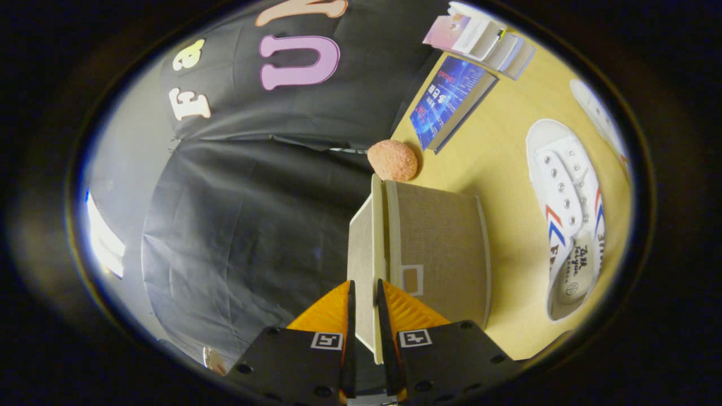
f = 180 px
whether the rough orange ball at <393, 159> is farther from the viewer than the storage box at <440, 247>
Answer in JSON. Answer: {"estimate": true}
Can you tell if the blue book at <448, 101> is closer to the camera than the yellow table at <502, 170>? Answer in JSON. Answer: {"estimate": false}
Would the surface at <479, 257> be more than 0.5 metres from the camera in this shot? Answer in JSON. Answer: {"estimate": false}
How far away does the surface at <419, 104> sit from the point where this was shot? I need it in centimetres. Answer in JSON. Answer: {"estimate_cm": 40.7}
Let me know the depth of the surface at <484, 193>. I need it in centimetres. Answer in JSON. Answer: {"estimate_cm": 26.7}
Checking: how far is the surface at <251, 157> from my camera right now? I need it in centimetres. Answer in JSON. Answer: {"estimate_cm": 73.8}
